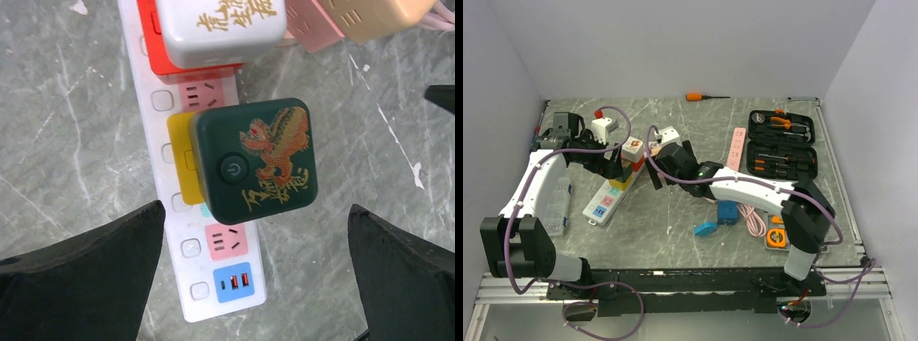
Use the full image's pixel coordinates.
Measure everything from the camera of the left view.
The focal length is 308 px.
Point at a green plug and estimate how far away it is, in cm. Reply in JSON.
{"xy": [257, 160], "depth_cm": 14.6}
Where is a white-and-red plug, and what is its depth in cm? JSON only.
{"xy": [212, 32], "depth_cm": 13.2}
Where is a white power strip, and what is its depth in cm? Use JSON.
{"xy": [194, 273], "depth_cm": 27.1}
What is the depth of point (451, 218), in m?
0.364
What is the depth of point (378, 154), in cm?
32.7
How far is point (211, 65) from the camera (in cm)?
17.8
